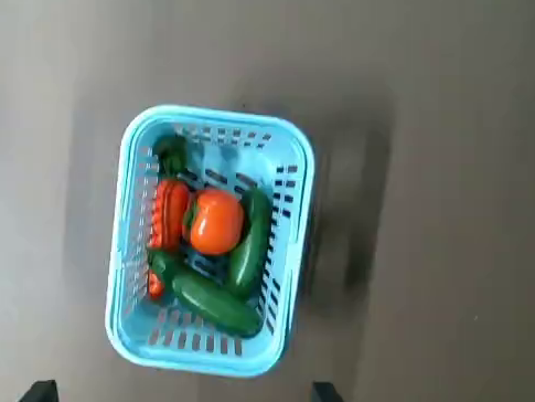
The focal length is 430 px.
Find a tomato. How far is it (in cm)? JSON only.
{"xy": [214, 222], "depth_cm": 51.7}
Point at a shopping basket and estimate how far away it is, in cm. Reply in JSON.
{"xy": [288, 180], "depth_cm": 49.4}
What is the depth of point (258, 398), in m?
0.628
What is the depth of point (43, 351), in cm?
62.4
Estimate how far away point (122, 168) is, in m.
0.430
